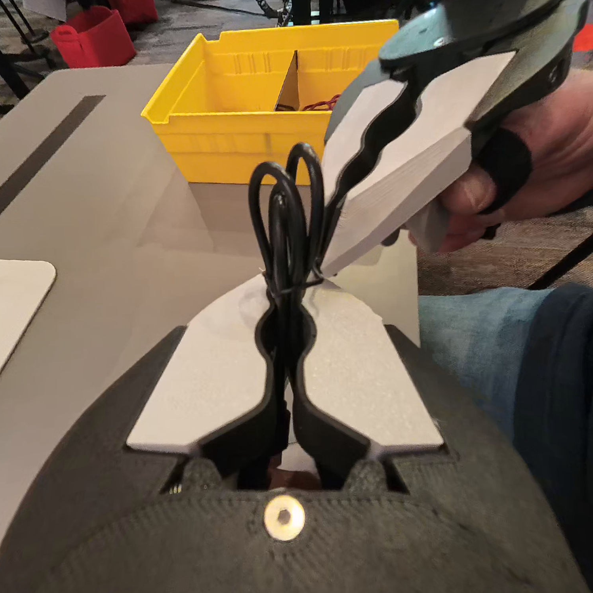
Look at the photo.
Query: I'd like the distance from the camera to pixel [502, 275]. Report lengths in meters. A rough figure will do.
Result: The camera is 1.12 meters from pixel [502, 275].
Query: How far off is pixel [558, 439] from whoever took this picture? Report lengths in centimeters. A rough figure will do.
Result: Looks like 24 centimeters.
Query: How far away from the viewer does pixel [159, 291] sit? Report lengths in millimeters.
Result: It's 351 millimeters away.
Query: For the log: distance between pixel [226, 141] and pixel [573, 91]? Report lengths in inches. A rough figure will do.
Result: Around 12 inches.
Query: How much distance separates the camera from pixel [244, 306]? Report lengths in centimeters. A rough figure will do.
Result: Pixel [244, 306] sits about 10 centimeters away.
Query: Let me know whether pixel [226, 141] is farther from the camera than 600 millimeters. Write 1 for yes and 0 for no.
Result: 0
